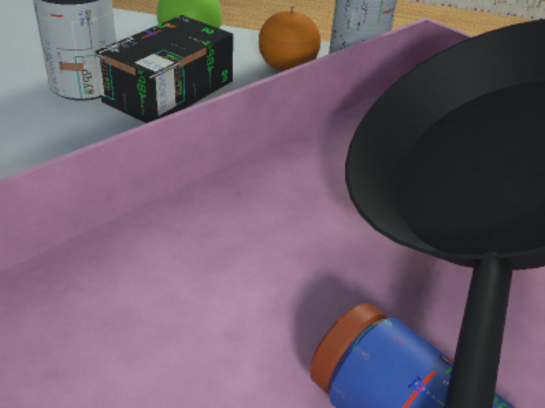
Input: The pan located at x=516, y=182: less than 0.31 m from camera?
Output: no
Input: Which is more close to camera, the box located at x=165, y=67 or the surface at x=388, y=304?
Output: surface at x=388, y=304
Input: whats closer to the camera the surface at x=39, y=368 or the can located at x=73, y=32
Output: surface at x=39, y=368
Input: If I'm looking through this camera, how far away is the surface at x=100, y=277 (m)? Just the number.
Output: 0.438
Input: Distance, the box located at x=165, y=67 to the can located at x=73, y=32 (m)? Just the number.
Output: 0.096
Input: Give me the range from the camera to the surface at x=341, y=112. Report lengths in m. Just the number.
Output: 0.639
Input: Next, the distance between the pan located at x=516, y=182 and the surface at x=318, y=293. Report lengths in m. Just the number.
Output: 0.164
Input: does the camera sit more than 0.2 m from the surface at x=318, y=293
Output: yes
